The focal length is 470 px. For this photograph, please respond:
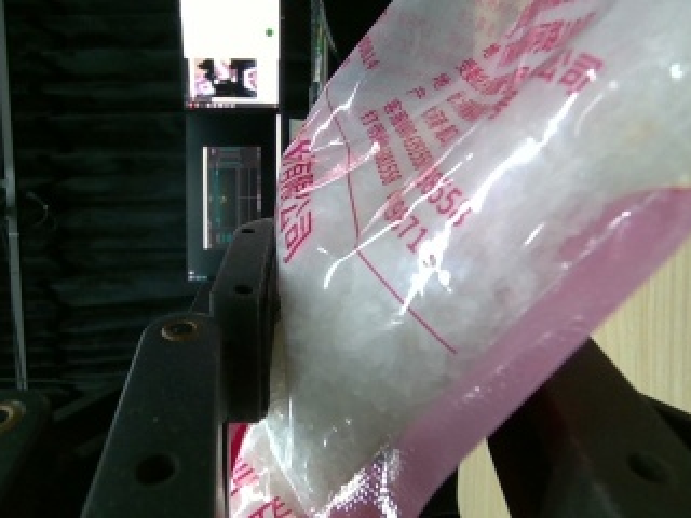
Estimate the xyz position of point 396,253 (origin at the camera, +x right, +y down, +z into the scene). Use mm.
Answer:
(9, -1, 83)

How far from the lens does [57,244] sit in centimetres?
183.0

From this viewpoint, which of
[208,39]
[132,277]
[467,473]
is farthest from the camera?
[132,277]

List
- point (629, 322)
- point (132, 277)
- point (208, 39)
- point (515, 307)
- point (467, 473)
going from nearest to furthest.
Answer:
point (515, 307)
point (629, 322)
point (467, 473)
point (208, 39)
point (132, 277)

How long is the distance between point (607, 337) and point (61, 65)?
200.0 centimetres

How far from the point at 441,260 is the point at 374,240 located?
0.57 inches

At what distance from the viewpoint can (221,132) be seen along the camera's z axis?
153.1cm

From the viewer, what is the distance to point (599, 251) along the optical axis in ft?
0.211

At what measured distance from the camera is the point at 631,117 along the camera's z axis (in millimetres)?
65

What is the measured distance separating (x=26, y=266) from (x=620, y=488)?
222.3cm

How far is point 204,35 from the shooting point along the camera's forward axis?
143.9 centimetres

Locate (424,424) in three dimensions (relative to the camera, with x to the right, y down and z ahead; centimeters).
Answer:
(1.2, 2.6, 7.5)

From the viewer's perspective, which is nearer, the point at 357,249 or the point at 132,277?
the point at 357,249

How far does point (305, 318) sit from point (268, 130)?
5.000ft

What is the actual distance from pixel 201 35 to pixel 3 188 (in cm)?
102.4

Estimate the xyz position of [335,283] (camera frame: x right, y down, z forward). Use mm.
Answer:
(-2, 5, 88)

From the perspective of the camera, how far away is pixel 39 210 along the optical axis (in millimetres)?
1788

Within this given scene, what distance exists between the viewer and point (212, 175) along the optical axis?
156.4 centimetres

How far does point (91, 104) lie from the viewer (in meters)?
1.730

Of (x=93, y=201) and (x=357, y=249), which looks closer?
(x=357, y=249)

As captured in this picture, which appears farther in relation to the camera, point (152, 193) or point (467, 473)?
point (152, 193)

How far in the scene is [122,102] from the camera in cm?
173.8
